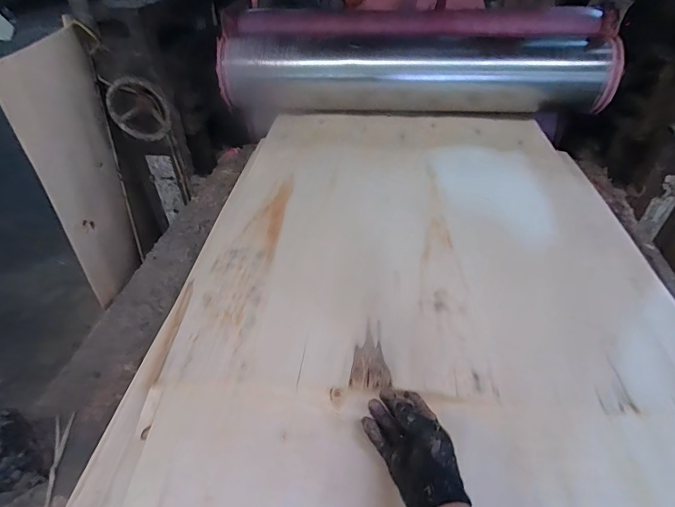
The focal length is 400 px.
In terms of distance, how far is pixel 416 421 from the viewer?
0.461m

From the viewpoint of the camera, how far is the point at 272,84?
125.6 centimetres

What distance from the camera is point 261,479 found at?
47.3 centimetres

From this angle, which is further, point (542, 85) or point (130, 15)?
point (542, 85)

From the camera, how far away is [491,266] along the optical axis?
0.764 m

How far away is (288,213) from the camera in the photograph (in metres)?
0.879

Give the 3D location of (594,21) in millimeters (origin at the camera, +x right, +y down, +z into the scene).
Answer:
(769, -692, 1168)

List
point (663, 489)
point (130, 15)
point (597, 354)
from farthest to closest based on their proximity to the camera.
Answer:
point (130, 15) → point (597, 354) → point (663, 489)

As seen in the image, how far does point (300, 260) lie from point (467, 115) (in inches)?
35.87

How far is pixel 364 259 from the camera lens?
74.3cm

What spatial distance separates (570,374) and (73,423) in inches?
30.46

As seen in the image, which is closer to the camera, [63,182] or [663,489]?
[663,489]

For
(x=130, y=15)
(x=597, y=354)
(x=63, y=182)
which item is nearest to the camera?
(x=597, y=354)

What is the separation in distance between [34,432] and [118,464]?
0.201 meters

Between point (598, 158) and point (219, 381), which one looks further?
point (598, 158)

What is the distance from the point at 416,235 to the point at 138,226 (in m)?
1.007

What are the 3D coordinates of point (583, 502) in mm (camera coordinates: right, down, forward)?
(288, 291, 461)

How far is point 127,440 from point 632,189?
1442mm

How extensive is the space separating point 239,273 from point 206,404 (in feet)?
0.851

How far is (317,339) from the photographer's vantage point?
2.028ft

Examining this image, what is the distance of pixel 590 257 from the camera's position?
2.527ft

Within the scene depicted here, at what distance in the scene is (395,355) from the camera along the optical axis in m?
0.587

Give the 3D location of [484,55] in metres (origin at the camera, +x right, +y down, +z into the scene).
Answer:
(0.456, -0.613, 1.221)
